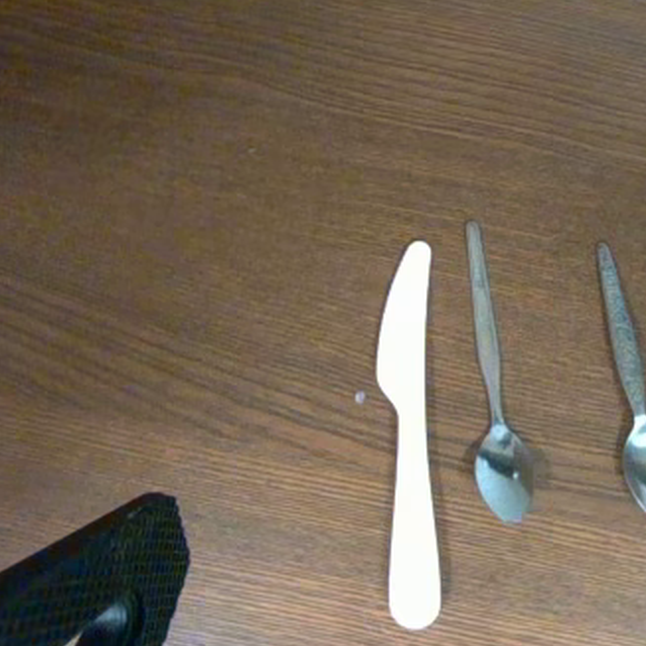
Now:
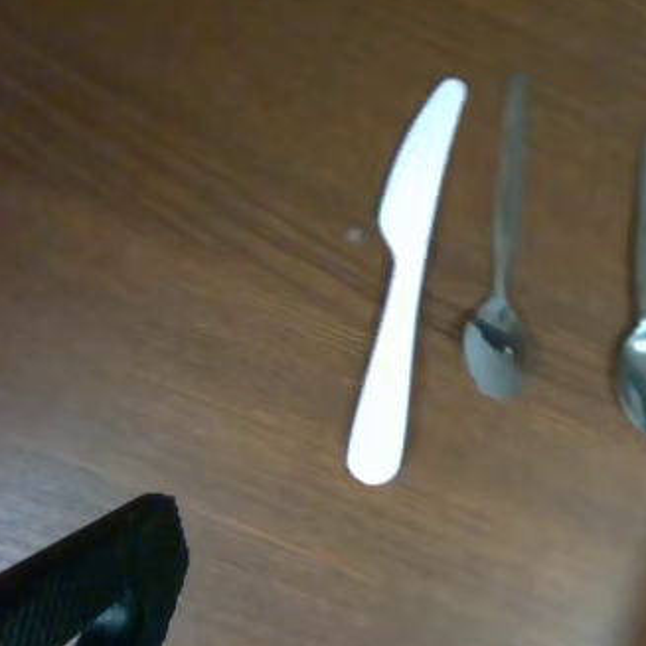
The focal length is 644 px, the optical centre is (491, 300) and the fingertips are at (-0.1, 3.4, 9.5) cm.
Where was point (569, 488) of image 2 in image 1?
[607, 593]
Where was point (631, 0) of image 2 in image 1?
[558, 137]
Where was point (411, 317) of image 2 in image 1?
[424, 460]
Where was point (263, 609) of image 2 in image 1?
out of view
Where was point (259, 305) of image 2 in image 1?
[285, 478]
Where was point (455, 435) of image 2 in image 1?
[486, 563]
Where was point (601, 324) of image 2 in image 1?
[599, 428]
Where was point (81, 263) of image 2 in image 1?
[124, 475]
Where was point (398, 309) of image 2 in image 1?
[410, 456]
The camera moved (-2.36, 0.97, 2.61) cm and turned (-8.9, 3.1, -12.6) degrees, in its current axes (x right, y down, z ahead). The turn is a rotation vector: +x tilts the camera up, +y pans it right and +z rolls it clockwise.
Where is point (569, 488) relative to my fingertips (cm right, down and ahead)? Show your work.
Same point in image 1: (607, 593)
Lens distortion: small
Corrected for the turn = (607, 593) rotated by (8.9, -3.1, 12.6) degrees = (514, 492)
Shift in x = 514 - 569 = -55 px
Pixels from centre = 514 - 491 = 23 px
Depth = (focal length · move right - pixels from centre · move ahead) / shift = (644 · (-2.36) - 23 · 2.61) / (-55) = (-1519.84 - 60.03) / (-55) = -1579.87 / (-55) = 28.7 cm
Right of the camera = (x - centre x) · depth / focal length = (569 - 491) · 28.7 / 644 = 3.5 cm
Down from the camera = (y - centre y) · depth / focal length = (488 - 300) · 28.7 / 644 = 8.4 cm
Offset = (right, down, depth) - fingertips = (3.5, 8.4, 28.7) - (-0.1, 3.4, 9.5) = (3.6, 5.0, 19.2) cm
If I closed now, would that point be between the fingertips? no
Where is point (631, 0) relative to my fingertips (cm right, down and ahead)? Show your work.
Same point in image 1: (558, 137)
Lens distortion: small
Corrected for the turn = (558, 137) rotated by (8.9, -3.1, 12.6) degrees = (572, 43)
Shift in x = 572 - 631 = -59 px
Pixels from centre = 572 - 491 = 81 px
Depth = (focal length · move right - pixels from centre · move ahead) / shift = (644 · (-2.36) - 81 · 2.61) / (-59) = (-1519.84 - 211.41) / (-59) = -1731.25 / (-59) = 29.3 cm
Right of the camera = (x - centre x) · depth / focal length = (631 - 491) · 29.3 / 644 = 6.4 cm
Down from the camera = (y - centre y) · depth / focal length = (0 - 300) · 29.3 / 644 = -13.6 cm
Offset = (right, down, depth) - fingertips = (6.4, -13.6, 29.3) - (-0.1, 3.4, 9.5) = (6.5, -17.0, 19.8) cm
If I closed now, would that point be between the fingertips? no
